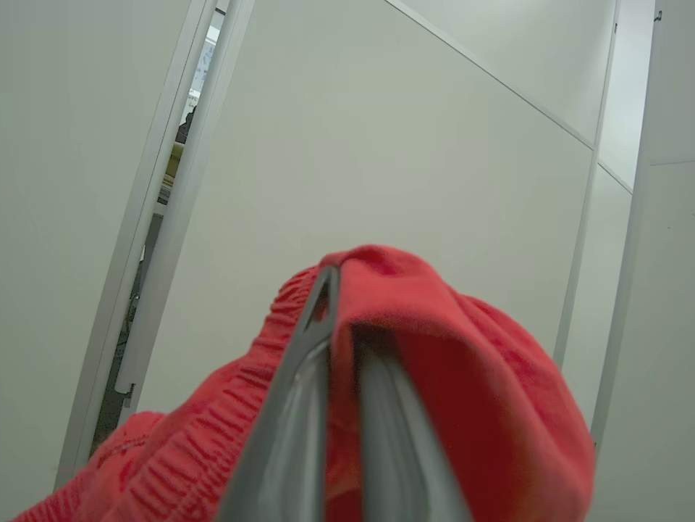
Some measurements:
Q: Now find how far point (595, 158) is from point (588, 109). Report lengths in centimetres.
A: Around 14.1 cm.
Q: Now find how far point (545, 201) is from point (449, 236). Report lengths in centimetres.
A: Around 38.5 cm.
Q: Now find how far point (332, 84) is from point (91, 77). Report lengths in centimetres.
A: Around 34.7 cm.
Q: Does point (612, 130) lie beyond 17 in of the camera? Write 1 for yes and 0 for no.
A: 1
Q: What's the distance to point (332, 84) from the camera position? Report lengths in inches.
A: Roughly 23.6 in.
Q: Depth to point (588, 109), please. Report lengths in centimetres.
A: Its depth is about 100.3 cm.
